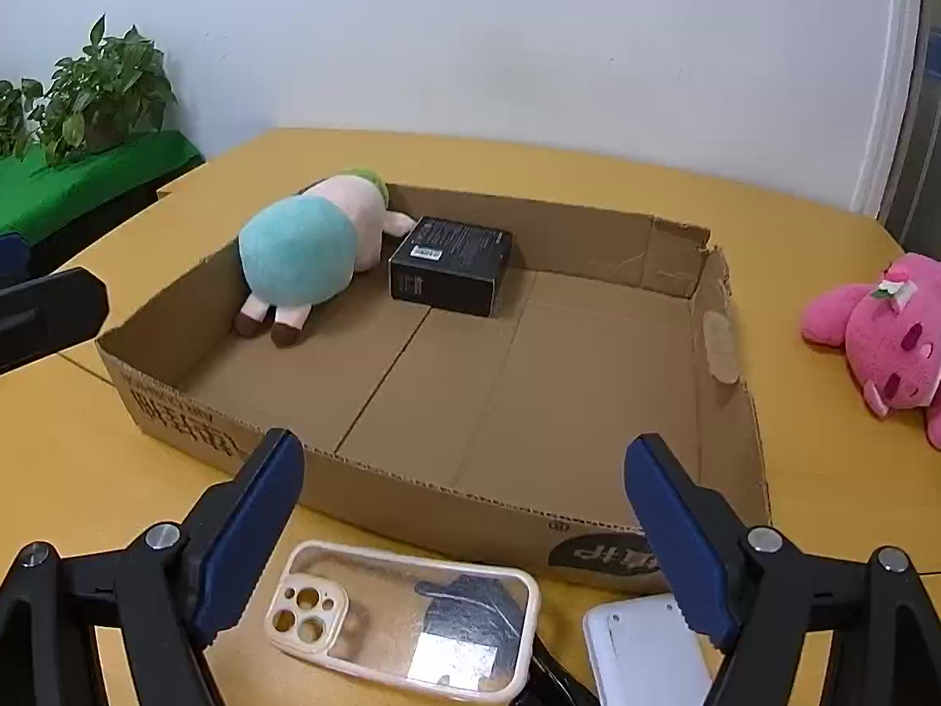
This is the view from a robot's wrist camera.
The estimated width of the matte black rectangular carton at column 451, row 265 is 4.2 inches.
The shallow corrugated cardboard box at column 459, row 507 and the matte black rectangular carton at column 451, row 265 differ in depth, and the closer of them is the shallow corrugated cardboard box.
From the look of it, the white rounded-corner slab at column 648, row 676 is 7.0 inches from the camera.
A straight line from the white rounded-corner slab at column 648, row 676 to the matte black rectangular carton at column 451, row 265 would be 14.4 inches long.
